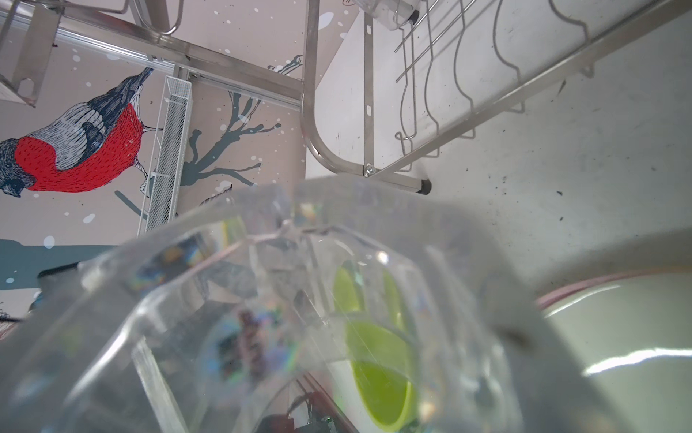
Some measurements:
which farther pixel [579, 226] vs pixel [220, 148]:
Pixel [220, 148].
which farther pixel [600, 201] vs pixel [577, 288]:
Pixel [600, 201].
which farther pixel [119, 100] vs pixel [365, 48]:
Pixel [119, 100].
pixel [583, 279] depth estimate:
6.2 inches.
